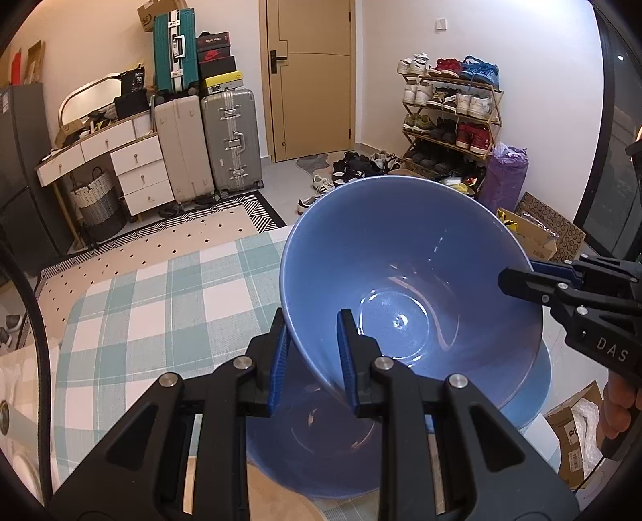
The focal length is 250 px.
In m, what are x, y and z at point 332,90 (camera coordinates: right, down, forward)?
(0.190, -1.626, 2.110)

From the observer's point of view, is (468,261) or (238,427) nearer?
(238,427)

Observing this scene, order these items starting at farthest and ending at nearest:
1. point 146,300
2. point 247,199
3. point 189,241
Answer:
point 247,199 → point 189,241 → point 146,300

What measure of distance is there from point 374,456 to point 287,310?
248mm

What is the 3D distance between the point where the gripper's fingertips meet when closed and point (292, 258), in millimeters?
34

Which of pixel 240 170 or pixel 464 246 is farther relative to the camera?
pixel 240 170

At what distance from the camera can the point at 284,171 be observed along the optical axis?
6.745 feet

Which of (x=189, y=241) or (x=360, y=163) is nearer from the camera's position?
(x=189, y=241)

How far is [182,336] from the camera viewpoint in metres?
0.342

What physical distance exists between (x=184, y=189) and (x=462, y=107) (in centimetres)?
193.9

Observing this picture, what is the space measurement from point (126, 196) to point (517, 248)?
6.401 feet

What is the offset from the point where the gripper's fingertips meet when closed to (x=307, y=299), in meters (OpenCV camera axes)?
(-0.003, -0.005, 0.016)

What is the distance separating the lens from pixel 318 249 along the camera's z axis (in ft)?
0.548

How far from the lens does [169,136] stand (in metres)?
1.296

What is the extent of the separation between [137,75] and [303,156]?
1.799 metres

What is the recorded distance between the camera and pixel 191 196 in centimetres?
160.8

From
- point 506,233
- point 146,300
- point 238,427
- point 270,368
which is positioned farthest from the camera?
point 146,300

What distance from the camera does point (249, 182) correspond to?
1758 mm

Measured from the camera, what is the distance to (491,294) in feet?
0.505

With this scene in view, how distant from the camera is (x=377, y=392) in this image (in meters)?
0.067

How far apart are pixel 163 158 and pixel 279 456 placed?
5.713ft

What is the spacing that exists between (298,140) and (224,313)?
2263 mm

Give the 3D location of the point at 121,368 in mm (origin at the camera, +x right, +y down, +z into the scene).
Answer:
(-326, 201, 282)

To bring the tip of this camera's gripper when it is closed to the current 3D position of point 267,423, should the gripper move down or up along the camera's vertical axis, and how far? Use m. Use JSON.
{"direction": "down", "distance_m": 0.178}

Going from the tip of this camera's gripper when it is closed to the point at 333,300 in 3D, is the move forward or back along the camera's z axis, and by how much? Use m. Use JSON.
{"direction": "forward", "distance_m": 0.046}

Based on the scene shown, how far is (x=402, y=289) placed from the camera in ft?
0.659

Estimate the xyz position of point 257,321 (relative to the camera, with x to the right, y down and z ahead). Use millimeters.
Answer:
(-88, 112, 369)
